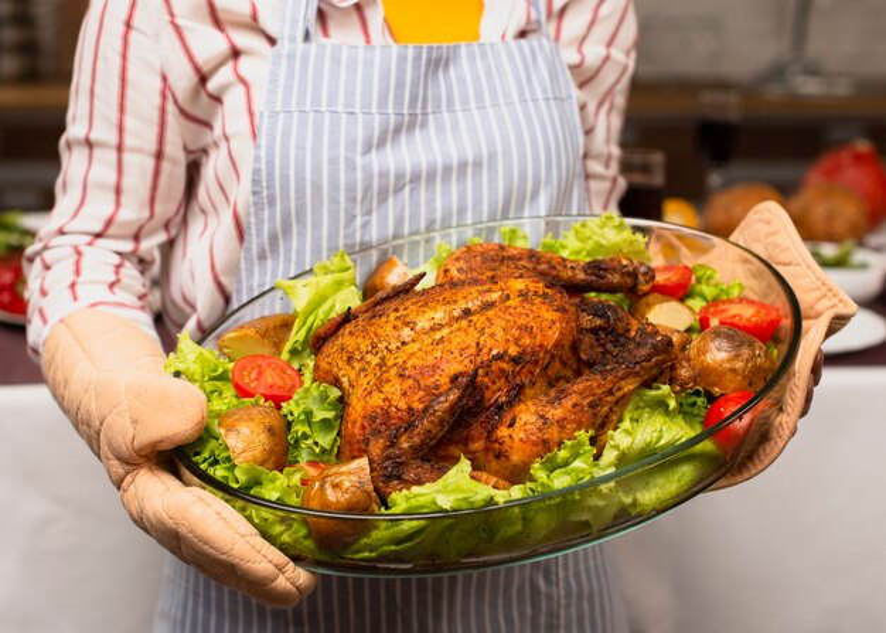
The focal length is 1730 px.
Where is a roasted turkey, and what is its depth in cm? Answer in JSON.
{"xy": [487, 363], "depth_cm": 104.7}
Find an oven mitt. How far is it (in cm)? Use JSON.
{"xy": [139, 445], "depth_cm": 103.3}
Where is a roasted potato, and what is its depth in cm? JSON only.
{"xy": [341, 500], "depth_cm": 98.1}
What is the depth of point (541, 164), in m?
1.321
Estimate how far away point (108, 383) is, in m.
1.082
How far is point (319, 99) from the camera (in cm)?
125.9
